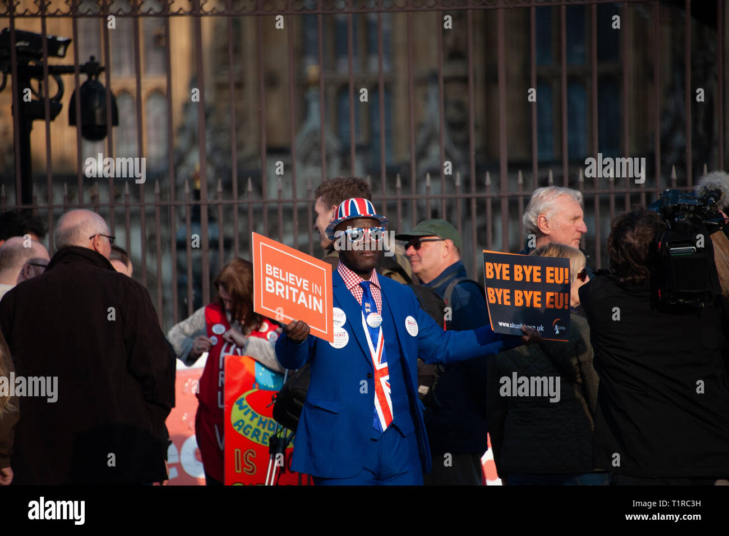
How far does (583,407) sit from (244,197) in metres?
16.5

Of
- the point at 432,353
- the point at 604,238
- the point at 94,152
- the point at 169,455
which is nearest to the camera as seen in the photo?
the point at 432,353

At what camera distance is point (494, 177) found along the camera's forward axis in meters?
20.6

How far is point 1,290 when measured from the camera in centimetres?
495

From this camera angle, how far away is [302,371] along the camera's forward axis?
13.6ft

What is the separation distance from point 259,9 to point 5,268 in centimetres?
335

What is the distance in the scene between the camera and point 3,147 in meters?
21.6

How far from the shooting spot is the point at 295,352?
3.40 metres

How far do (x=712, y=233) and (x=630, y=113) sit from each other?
18.6m

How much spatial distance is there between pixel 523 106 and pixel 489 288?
20009 millimetres

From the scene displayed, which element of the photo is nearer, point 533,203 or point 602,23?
point 533,203

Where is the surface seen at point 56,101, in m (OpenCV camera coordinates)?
(-2.58, -1.39, 7.75)

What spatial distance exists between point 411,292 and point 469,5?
160 inches

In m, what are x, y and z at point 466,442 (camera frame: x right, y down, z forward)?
(0.48, 0.83, 4.38)

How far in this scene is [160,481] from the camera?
438cm

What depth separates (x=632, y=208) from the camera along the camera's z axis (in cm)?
382

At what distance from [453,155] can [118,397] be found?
17.8 m

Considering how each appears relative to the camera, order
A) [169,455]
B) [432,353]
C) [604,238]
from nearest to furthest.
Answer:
[432,353] < [169,455] < [604,238]

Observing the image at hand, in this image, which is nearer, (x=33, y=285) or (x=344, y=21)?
(x=33, y=285)

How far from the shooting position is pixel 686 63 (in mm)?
7281

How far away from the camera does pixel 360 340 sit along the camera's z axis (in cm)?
357

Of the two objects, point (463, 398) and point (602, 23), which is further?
point (602, 23)

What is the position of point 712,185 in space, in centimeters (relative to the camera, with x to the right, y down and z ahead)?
(166, -39, 441)
